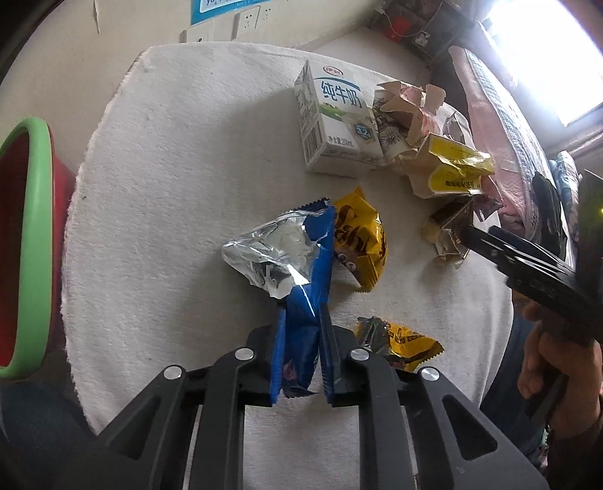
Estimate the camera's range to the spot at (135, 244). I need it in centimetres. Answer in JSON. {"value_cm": 12.7}
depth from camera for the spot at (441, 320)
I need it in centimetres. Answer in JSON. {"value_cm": 19.6}
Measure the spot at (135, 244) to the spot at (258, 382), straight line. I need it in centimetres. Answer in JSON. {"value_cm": 12.3}
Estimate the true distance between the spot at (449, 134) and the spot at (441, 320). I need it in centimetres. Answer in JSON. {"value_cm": 22.5}
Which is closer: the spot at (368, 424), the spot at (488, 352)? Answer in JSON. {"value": "spot at (368, 424)"}
